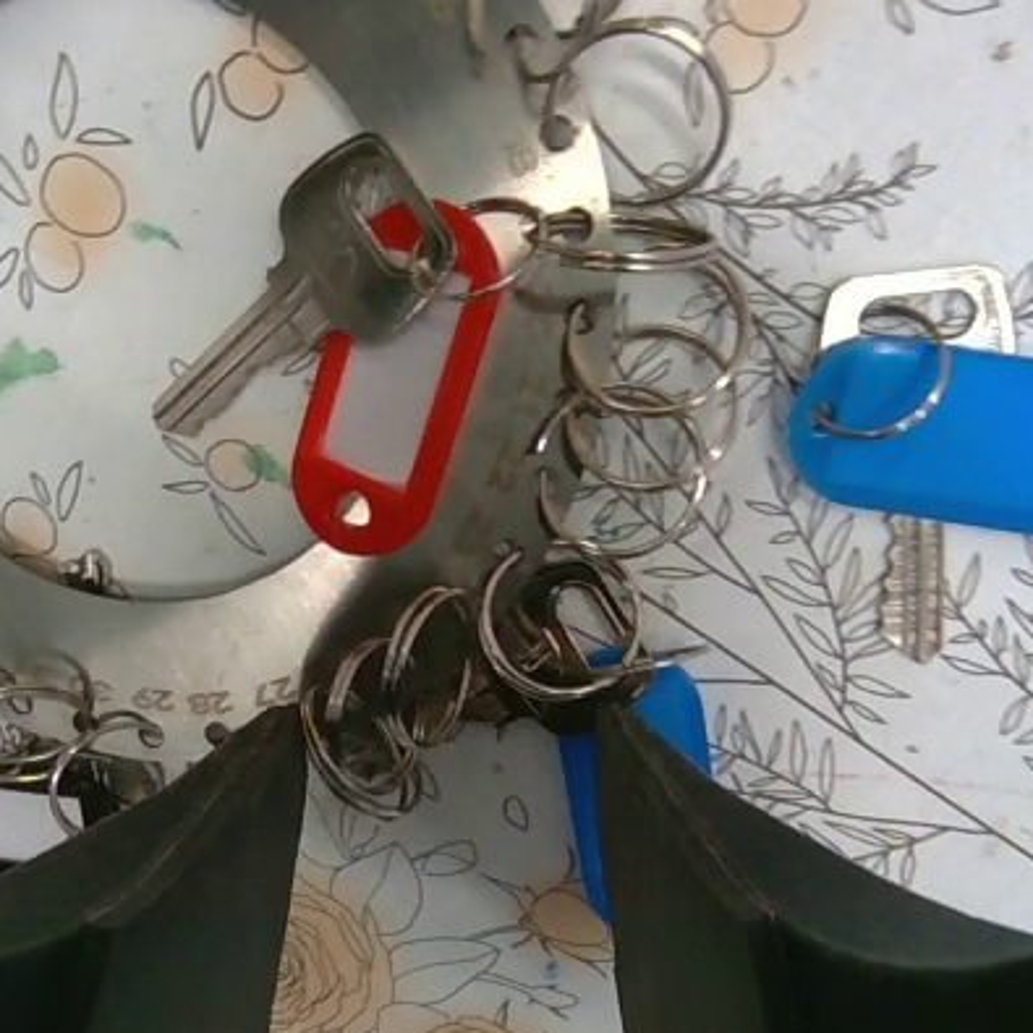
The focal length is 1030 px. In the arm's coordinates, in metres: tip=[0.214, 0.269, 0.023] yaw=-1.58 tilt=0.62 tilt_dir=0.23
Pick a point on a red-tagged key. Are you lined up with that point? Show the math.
Red-tagged key: pixel (388, 404)
Going straight down, the gripper lands at: (454, 711)
Offset right in the image ≈ -0.008 m
Offset up in the image ≈ 0.046 m
Image right, in the arm's axes = (cos(yaw), sin(yaw)) = (cos(-1.58), sin(-1.58)) = (-0.009, -1.000)
Image up, in the arm's axes = (-sin(yaw), cos(yaw)) = (1.000, -0.009)
Move = offset right · image right + offset up · image up = -0.008 · (-0.009, -1.000) + 0.046 · (1.000, -0.009) = (0.046, 0.008) m
Goal = tip + move = (0.214, 0.269) + (0.046, 0.008) = (0.260, 0.277) m
Distance to move = √(0.046² + 0.008²) = 0.047 m
Lined up (within 0.02 m)? 0.047 ≥ 0.02, so no
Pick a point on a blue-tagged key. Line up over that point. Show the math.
Blue-tagged key: pixel (911, 427)
Going straight down, the gripper lands at: (454, 711)
Offset right in the image ≈ 0.060 m
Offset up in the image ≈ 0.045 m
Image right, in the arm's axes = (cos(yaw), sin(yaw)) = (cos(-1.58), sin(-1.58)) = (-0.009, -1.000)
Image up, in the arm's axes = (-sin(yaw), cos(yaw)) = (1.000, -0.009)
Move = offset right · image right + offset up · image up = 0.060 · (-0.009, -1.000) + 0.045 · (1.000, -0.009) = (0.044, -0.060) m
Goal = tip + move = (0.214, 0.269) + (0.044, -0.060) = (0.258, 0.209) m
Distance to move = √(0.044² + (-0.060)²) = 0.074 m
Lined up before moving (within 0.02 m)? 0.074 ≥ 0.02, so no
